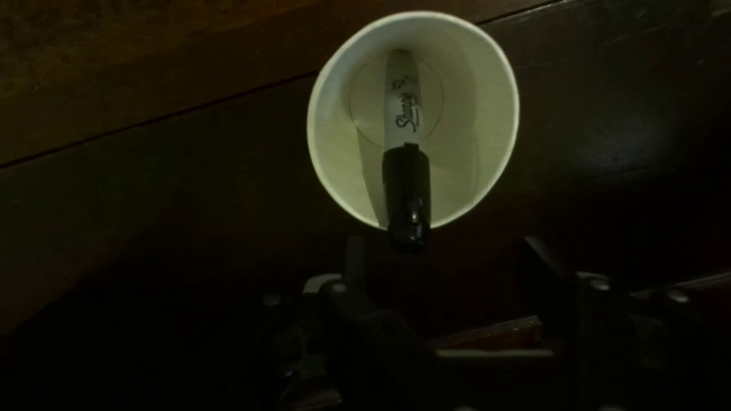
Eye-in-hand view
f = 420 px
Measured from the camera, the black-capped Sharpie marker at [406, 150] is 19.1cm away.
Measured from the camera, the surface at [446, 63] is 22.3cm away.
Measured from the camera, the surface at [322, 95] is 17.2cm away.
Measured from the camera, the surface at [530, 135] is 28.4cm away.
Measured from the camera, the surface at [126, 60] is 26.7cm away.
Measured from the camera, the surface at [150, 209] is 30.3cm away.
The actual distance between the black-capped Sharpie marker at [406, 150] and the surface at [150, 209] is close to 21.0cm.
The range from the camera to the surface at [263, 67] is 26.8cm.
